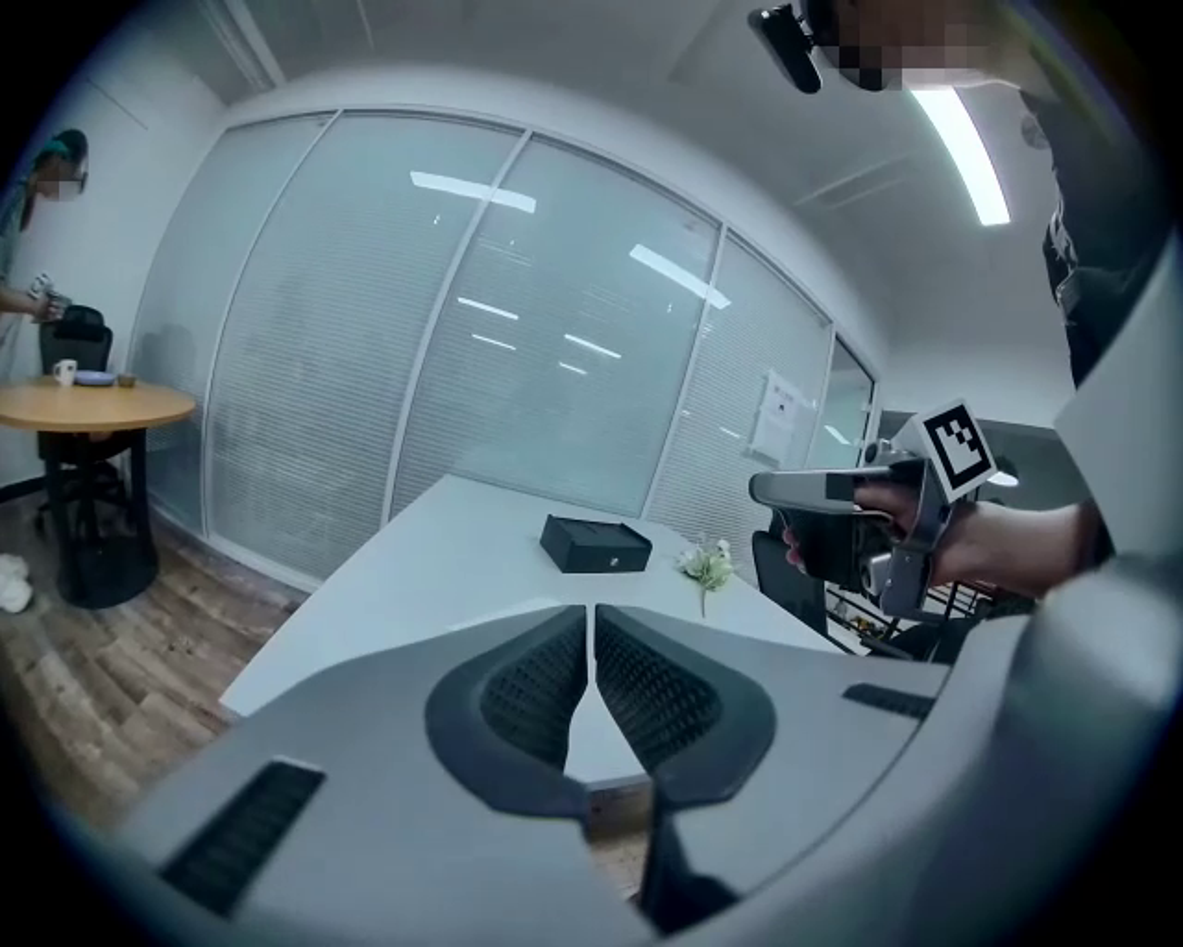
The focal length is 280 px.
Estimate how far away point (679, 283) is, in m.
1.239
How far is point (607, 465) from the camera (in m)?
1.280
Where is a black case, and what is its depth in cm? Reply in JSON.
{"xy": [596, 544], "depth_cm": 62.8}
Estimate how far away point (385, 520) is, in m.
1.025
